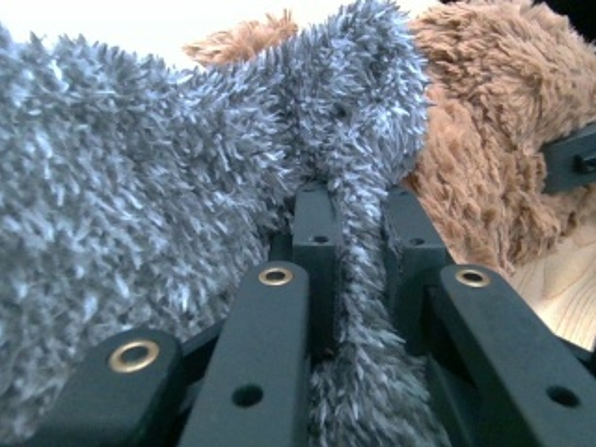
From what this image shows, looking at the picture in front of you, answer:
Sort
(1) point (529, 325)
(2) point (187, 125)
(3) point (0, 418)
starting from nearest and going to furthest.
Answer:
(1) point (529, 325) → (3) point (0, 418) → (2) point (187, 125)

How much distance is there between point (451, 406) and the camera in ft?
0.219

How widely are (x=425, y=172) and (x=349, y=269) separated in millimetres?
58

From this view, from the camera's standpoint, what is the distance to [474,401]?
0.065 metres

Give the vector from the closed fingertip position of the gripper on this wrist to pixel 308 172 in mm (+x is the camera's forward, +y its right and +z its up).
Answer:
(13, -9, 11)

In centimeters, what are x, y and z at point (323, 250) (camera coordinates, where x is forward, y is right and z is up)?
(8.4, 0.5, -0.6)

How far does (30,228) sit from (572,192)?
208mm

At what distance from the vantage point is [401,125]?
0.112 m

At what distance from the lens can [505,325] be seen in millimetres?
61

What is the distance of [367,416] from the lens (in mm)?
77

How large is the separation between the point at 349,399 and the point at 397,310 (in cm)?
2.0

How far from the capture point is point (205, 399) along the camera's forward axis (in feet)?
0.167

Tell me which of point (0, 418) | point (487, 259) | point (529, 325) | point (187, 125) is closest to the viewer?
point (529, 325)

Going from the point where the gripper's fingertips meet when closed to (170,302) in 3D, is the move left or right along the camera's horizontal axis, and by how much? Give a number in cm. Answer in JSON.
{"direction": "left", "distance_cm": 4.3}

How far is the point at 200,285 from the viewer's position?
0.102 m

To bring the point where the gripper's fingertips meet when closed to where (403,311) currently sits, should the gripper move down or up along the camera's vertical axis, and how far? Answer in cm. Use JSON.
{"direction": "down", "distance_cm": 2.3}

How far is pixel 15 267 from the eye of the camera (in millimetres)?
89

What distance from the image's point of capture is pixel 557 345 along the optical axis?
56mm

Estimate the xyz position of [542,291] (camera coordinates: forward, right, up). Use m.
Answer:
(0.220, 0.140, -0.039)

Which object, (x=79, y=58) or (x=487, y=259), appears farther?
(x=487, y=259)

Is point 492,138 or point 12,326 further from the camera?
point 492,138

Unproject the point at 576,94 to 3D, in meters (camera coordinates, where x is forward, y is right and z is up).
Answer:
(0.162, 0.118, 0.055)

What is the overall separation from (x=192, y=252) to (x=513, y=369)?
7.6 cm

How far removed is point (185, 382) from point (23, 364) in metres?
0.043

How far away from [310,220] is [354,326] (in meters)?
0.026

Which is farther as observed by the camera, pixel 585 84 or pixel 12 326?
pixel 585 84

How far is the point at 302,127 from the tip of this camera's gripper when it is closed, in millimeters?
30
